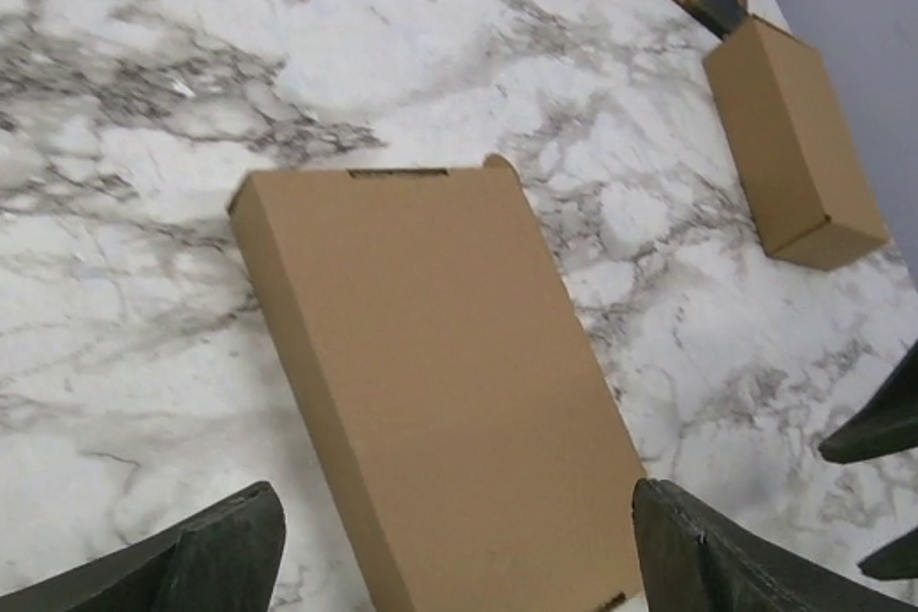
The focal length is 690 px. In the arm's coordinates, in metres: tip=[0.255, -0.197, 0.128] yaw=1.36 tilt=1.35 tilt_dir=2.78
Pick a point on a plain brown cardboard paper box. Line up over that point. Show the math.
Plain brown cardboard paper box: at (474, 448)
Going straight down, the gripper lands at: (283, 583)
Offset right in the image ~ 0.057 m
Offset up in the image ~ 0.051 m
Image right, in the arm's axes = (cos(yaw), sin(yaw)) = (cos(1.36), sin(1.36)) = (0.209, 0.978)
Image up, in the arm's axes = (-sin(yaw), cos(yaw)) = (-0.978, 0.209)
Move = offset right * image right + offset up * image up = 0.057 * (0.209, 0.978) + 0.051 * (-0.978, 0.209) = (-0.038, 0.066) m
Goal = tip + move = (0.255, -0.197) + (-0.038, 0.066) = (0.217, -0.131) m
Length of the move = sqrt((-0.038)**2 + 0.066**2) = 0.076 m
Lined up before moving (within 0.02 m)? 0.076 >= 0.02, so no
